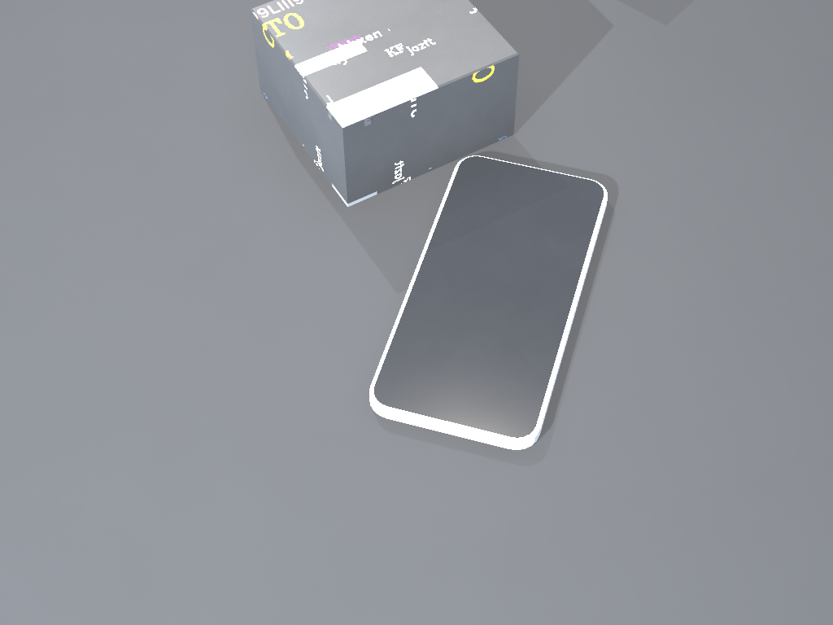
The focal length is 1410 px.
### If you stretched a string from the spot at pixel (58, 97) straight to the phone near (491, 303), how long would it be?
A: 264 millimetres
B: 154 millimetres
A

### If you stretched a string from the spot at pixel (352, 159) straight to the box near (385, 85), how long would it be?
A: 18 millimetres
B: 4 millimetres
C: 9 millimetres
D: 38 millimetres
D

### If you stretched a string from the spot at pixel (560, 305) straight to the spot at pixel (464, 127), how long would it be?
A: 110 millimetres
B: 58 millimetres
A

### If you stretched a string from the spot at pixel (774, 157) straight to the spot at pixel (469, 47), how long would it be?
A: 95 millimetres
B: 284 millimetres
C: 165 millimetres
C

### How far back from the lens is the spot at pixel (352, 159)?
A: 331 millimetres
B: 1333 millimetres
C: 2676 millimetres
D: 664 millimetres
D

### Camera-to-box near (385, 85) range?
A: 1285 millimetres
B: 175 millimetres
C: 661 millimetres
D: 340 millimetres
C

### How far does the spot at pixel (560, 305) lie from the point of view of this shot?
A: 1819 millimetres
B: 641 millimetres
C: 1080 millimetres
B

